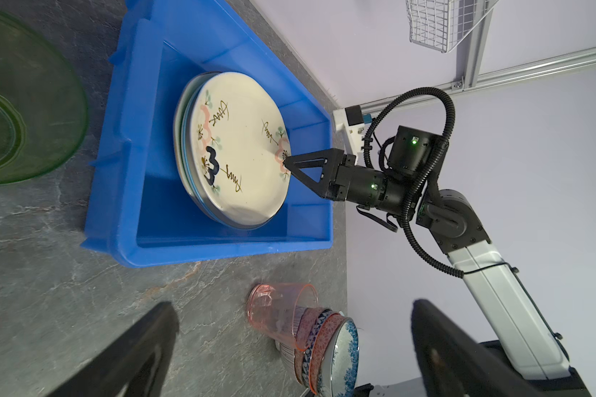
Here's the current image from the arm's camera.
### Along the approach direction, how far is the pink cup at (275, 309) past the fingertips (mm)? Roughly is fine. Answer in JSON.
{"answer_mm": 173}

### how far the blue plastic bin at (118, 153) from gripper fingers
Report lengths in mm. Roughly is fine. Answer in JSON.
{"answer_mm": 165}

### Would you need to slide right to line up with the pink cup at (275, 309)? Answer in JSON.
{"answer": false}

